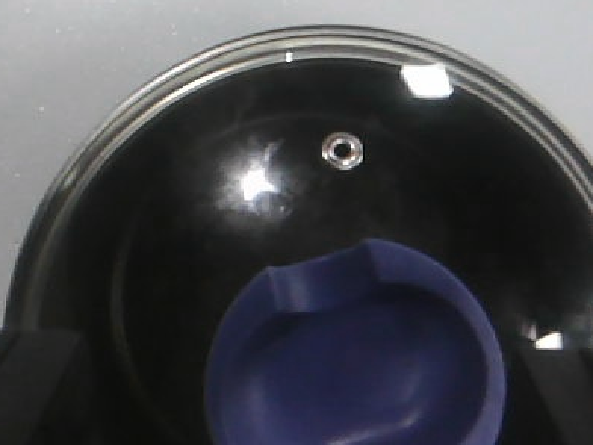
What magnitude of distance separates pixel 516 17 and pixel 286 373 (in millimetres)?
199

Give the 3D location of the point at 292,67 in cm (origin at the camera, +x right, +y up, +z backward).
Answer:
(-0.1, 4.1, -19.8)

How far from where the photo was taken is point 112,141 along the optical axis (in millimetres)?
197

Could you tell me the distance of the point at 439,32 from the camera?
0.951 ft

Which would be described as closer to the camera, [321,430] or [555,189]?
[321,430]

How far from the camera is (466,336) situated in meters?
0.153

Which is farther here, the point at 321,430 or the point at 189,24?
the point at 189,24

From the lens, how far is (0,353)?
9.8cm

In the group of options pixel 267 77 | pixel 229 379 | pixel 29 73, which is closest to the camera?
pixel 229 379

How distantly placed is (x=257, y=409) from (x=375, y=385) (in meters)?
0.025

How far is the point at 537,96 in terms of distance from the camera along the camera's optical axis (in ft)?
0.958

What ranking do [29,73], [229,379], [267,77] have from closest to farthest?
[229,379] < [267,77] < [29,73]

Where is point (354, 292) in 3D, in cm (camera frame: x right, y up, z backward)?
(1.2, -1.4, -15.3)

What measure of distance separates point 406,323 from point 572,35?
0.189m

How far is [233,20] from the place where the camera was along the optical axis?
0.939ft

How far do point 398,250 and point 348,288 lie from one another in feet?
0.042

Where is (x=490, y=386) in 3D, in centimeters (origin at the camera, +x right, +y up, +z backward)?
(4.0, -3.4, -15.2)

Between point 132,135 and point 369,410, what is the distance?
9.6 cm

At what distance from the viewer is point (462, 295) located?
0.153 metres

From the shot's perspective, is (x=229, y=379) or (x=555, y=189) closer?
(x=229, y=379)

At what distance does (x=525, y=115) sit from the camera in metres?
0.203

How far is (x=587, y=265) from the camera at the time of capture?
202 millimetres
